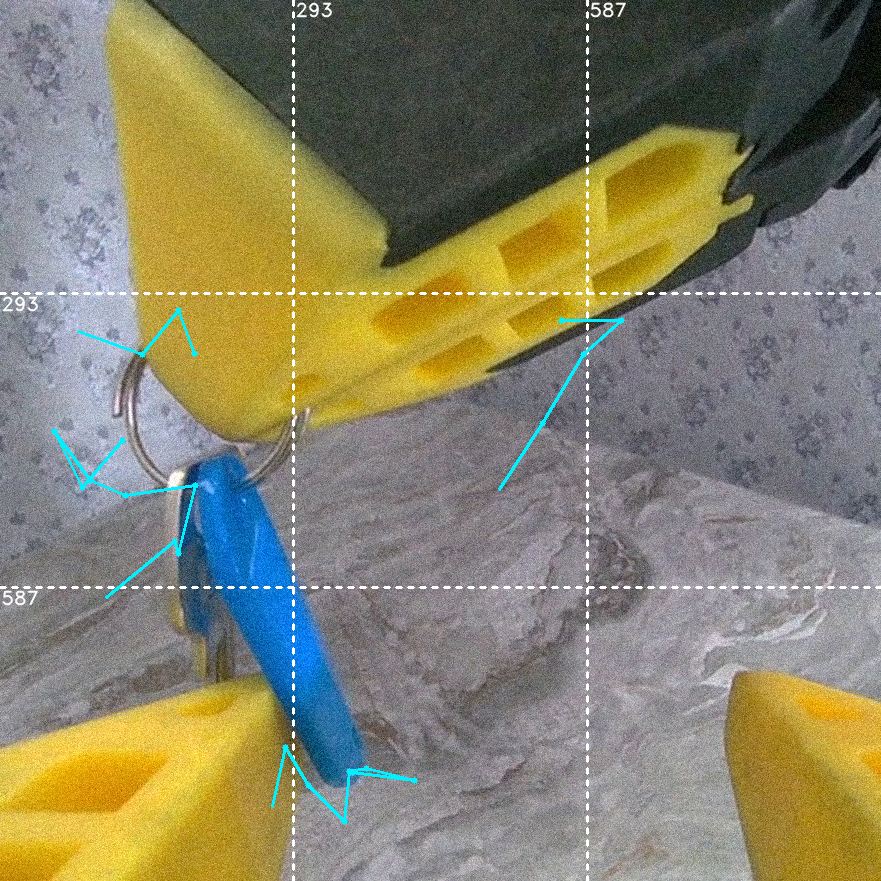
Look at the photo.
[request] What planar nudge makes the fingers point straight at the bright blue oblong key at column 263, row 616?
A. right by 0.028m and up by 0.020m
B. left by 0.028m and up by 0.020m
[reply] B.
